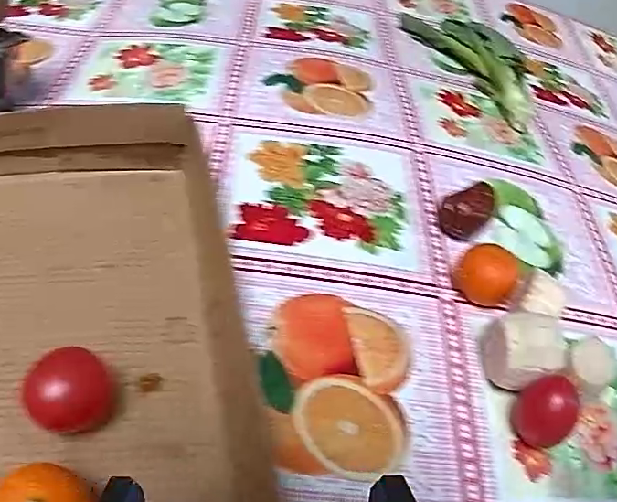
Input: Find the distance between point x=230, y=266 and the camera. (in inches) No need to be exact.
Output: I'd estimate 8 in.
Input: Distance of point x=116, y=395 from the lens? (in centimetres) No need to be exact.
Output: The depth is 20 cm.
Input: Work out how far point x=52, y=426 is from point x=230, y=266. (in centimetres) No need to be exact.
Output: I get 9 cm.
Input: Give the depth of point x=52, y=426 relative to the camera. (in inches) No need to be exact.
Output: Roughly 7 in.
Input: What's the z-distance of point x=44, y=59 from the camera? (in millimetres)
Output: Point x=44, y=59 sits about 384 mm away.
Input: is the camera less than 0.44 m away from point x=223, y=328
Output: yes
